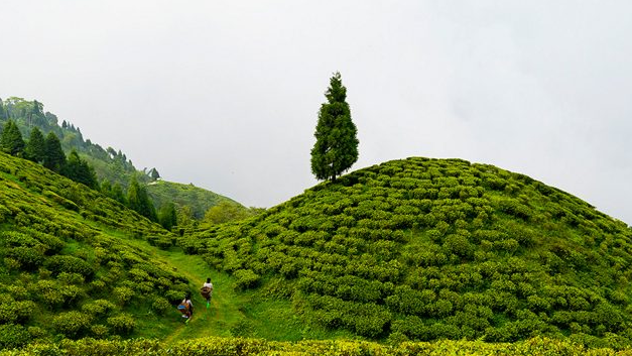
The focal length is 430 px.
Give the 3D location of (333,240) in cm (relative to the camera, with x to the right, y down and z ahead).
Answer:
(156, 463, 3025)

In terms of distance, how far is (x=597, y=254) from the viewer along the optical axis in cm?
2831

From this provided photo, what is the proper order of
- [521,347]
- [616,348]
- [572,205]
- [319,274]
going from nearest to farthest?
[521,347]
[616,348]
[319,274]
[572,205]

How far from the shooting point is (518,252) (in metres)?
27.7

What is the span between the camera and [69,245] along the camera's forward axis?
28.6 metres

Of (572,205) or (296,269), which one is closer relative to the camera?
(296,269)

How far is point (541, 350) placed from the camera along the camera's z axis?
11.7m

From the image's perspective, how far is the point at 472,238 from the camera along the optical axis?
28.7 m

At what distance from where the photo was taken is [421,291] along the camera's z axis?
2464 centimetres

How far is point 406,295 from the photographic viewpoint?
24.4 meters

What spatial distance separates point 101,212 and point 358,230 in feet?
91.8

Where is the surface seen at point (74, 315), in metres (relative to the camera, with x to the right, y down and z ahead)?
(-11.11, 6.67, 21.44)

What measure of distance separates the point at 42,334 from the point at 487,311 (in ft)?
71.0

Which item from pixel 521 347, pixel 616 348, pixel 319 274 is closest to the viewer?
pixel 521 347

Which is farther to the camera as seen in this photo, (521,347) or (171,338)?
(171,338)

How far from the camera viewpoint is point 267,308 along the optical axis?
85.8ft

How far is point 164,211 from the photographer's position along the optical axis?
209 feet

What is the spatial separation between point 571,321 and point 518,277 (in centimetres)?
396

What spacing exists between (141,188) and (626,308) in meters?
63.1

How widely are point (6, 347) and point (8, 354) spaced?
619 cm

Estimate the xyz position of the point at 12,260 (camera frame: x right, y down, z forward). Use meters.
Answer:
(-15.03, 4.44, 23.70)

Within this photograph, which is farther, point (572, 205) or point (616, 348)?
point (572, 205)

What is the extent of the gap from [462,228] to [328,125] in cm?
1605
